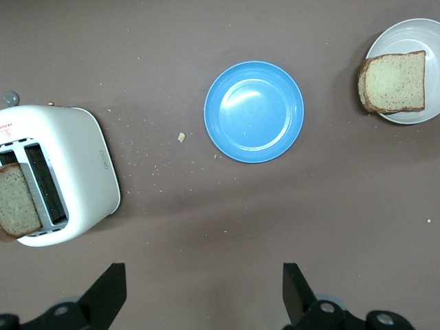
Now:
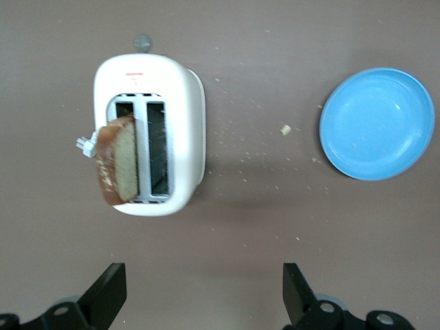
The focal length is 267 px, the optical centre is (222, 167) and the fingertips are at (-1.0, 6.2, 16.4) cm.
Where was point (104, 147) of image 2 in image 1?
out of view
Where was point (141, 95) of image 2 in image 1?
[17, 141]
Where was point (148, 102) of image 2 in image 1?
[26, 146]
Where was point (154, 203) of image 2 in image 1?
[56, 231]
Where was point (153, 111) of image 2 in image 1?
[37, 153]
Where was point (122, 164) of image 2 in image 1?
[6, 204]
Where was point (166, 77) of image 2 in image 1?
[32, 121]
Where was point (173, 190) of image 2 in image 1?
[69, 215]
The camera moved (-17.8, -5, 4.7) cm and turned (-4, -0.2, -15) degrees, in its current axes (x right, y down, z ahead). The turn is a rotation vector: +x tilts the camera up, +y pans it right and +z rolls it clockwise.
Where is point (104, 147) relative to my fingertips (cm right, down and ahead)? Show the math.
Same point in image 1: out of view, so can't triangulate
Estimated depth ≈ 29.0 cm
Right of the camera = (x - centre x) * depth / focal length = (104 - 222) * 29.0 / 267 = -12.8 cm
Down from the camera = (y - centre y) * depth / focal length = (147 - 167) * 29.0 / 267 = -2.2 cm
From the fingertips = (right, down, depth) - fingertips = (-12.8, -2.2, 29.0) - (-1.0, 6.2, 16.4) = (-11.8, -8.4, 12.6) cm
Between the fingers? no
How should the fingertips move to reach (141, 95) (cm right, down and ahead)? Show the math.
Same point in image 1: (17, 141)
Lens distortion: small
Corrected for the turn = (17, 141) rotated by (4, 0.2, 15) degrees = (31, 69)
Disparity in x = 31 - 141 = -110 px
Pixels from centre = 31 - 222 = -191 px
Depth = (focal length * move right - pixels from centre * move ahead) / disparity = (267 * (-17.8) - (-191) * 4.7) / (-110) = (-4752.6 - (-897.7)) / (-110) = -3854.9 / (-110) = 35.0 cm
Right of the camera ≈ -10.6 cm
Down from the camera ≈ -9.6 cm
From the fingertips = (right, down, depth) - fingertips = (-10.6, -9.6, 35.0) - (-1.0, 6.2, 16.4) = (-9.6, -15.8, 18.6) cm
Between the fingers? no
